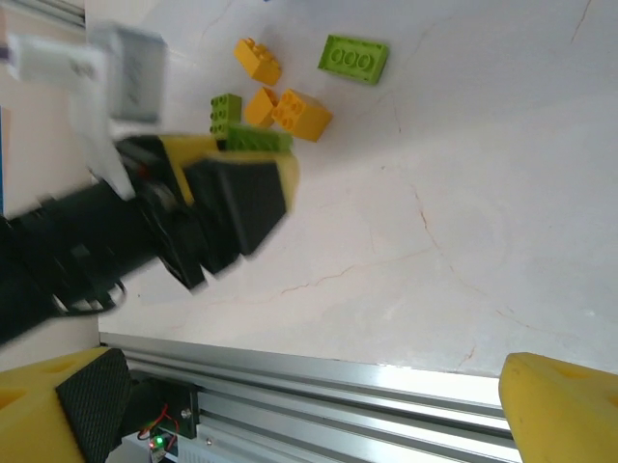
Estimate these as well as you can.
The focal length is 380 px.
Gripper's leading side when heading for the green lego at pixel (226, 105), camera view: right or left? Left
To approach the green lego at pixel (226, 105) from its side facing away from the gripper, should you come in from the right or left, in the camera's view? Left
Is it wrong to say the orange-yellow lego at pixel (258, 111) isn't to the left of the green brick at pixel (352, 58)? Yes
